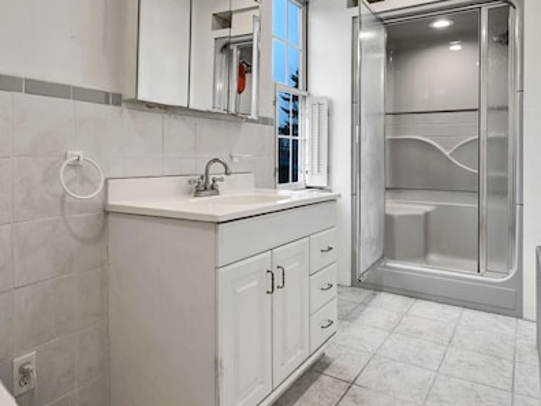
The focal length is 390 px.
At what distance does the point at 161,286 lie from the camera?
4.64 feet

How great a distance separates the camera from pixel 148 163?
1.67m

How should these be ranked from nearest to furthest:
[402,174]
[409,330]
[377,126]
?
1. [409,330]
2. [377,126]
3. [402,174]

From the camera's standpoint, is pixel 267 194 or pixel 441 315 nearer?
pixel 267 194

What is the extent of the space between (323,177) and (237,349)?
1926 millimetres

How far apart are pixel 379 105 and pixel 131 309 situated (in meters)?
2.41

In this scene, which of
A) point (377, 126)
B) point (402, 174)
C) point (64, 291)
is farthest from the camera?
point (402, 174)

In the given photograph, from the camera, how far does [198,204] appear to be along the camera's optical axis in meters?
1.62

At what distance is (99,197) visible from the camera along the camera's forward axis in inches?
58.6

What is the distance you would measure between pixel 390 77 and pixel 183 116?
2.52 m

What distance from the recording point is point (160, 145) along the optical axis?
67.6 inches

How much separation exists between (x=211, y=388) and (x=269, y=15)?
2.05 m

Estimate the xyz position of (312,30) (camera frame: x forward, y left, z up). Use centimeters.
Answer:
(313, -34, 144)

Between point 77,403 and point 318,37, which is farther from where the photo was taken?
point 318,37

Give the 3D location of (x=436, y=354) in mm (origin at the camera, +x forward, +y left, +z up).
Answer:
(2210, -877, -789)

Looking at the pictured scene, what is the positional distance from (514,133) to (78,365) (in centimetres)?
276

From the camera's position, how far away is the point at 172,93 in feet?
5.56

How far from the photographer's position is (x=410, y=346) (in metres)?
2.30

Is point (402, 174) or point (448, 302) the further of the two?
point (402, 174)

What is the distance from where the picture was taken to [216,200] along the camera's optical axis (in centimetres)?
186

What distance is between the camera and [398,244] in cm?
351

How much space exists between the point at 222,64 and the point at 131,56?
58cm

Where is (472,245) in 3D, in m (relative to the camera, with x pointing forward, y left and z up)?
(3.35, -1.67, -0.33)
